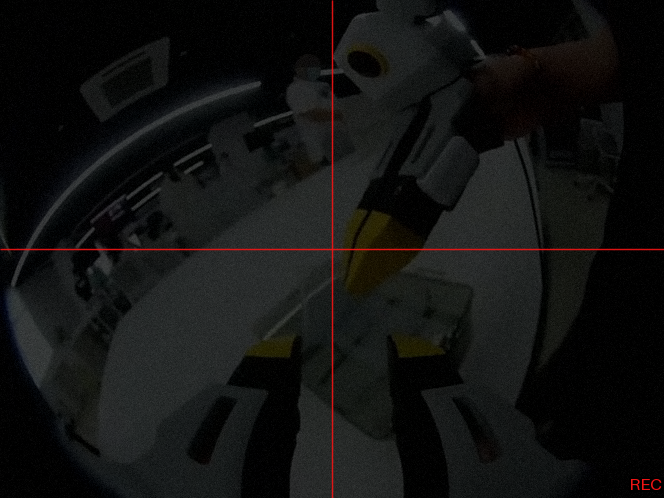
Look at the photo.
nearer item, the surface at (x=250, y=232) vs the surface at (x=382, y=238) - The surface at (x=382, y=238)
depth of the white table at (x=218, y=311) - 403 mm
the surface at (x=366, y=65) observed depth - 97 mm
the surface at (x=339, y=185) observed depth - 865 mm
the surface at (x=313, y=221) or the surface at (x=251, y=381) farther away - The surface at (x=313, y=221)
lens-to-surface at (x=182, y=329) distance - 388 mm
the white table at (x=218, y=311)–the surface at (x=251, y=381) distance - 422 mm
